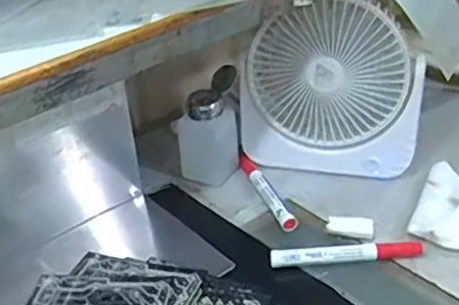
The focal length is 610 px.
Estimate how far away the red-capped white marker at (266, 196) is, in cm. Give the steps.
Edge pixels: (240, 153), (294, 230)
Physical size across the line of sight ≈ 10.3 cm
Apparent size = √((294 - 240)² + (230 - 153)²) = 94 px
Depth = focal length · physical size / apparent size = 610 · 10.3 / 94 = 66.8 cm
